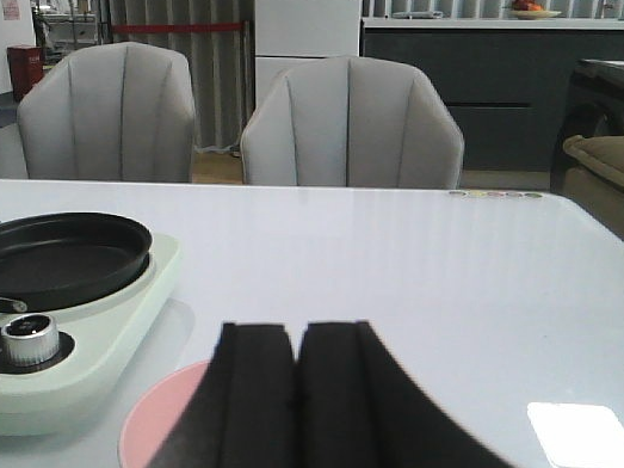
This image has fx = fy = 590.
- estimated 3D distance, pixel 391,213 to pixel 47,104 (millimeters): 1158
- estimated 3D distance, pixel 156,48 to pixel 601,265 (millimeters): 1322
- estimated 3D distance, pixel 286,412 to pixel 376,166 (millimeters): 1304
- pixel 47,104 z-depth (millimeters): 1567
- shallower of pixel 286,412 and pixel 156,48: pixel 286,412
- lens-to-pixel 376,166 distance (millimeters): 1369
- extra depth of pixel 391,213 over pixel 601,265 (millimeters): 137
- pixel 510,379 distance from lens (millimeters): 480
